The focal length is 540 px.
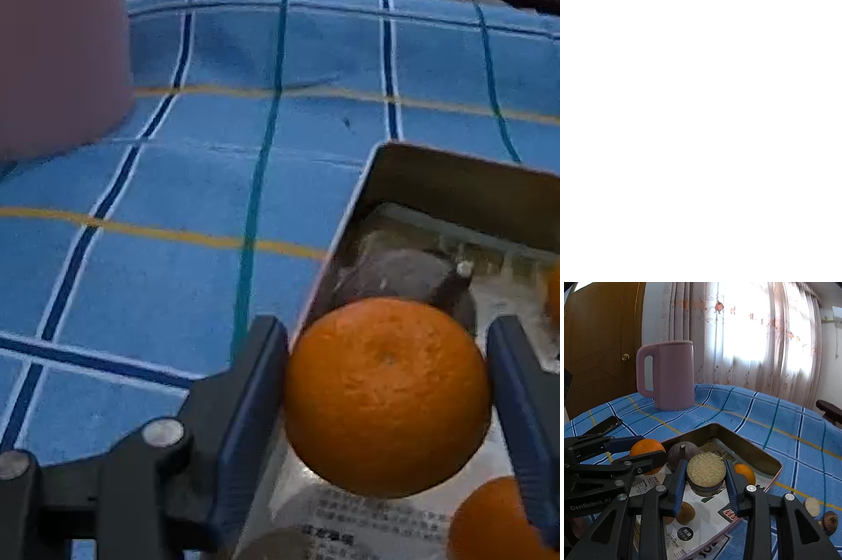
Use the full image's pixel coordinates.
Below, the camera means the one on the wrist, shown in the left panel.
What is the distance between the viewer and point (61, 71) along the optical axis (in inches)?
11.02

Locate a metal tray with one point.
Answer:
(524, 184)

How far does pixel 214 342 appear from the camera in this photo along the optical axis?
20.1 cm

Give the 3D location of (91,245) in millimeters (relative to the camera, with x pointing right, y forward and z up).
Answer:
(-87, 236, 13)

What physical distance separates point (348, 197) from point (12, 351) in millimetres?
178

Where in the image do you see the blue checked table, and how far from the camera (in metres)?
[96, 227], 0.247 metres

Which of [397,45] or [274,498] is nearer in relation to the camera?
[274,498]

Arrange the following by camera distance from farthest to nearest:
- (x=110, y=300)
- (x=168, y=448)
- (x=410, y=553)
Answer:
(x=110, y=300) → (x=410, y=553) → (x=168, y=448)

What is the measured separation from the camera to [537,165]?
30.2cm

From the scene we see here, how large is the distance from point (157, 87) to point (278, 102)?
0.309 ft

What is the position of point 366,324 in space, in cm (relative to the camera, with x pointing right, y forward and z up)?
(1.8, 11.2, -1.0)

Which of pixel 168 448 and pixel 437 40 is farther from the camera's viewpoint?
pixel 437 40

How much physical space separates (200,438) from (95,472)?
0.019 metres

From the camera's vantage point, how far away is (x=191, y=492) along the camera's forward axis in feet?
0.255

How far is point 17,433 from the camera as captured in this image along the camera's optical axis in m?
0.166

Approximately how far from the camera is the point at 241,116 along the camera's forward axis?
336mm

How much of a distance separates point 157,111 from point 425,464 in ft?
0.995

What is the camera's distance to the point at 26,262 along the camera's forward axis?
22.7 centimetres

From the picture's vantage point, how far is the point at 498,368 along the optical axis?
10.2 cm
